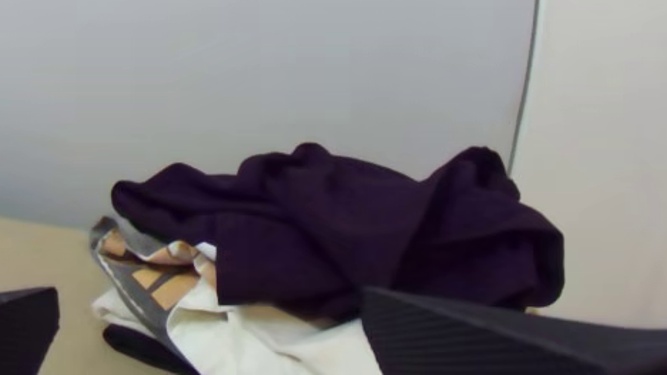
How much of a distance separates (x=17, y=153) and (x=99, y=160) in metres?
0.11

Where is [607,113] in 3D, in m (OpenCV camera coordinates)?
(0.454, -0.112, 0.699)

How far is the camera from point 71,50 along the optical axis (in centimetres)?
50.2

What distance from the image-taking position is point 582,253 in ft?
2.51

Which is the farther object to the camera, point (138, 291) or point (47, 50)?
point (47, 50)

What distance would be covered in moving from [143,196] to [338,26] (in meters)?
0.38

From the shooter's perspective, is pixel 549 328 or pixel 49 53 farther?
pixel 49 53

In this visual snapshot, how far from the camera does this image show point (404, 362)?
90mm

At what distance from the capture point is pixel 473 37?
2.282 ft

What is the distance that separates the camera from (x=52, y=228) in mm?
484

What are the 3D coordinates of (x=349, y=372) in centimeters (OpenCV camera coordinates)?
(1.2, 10.0, 25.3)

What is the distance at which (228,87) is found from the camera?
58.3cm

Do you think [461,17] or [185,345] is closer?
[185,345]

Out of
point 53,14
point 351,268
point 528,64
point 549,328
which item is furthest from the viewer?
point 528,64

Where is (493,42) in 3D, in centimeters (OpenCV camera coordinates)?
(25.8, -21.8, 71.2)

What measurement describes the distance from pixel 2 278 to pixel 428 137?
0.57 metres

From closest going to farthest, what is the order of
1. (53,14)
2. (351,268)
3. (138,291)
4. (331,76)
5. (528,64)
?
(351,268), (138,291), (53,14), (331,76), (528,64)

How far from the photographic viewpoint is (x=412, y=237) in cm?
25.1

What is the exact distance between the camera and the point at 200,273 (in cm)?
30.0

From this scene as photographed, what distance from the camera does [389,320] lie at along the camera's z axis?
96 mm

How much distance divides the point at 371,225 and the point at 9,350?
20.9 cm

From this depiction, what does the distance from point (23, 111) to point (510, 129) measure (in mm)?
714

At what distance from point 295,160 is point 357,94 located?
318 millimetres
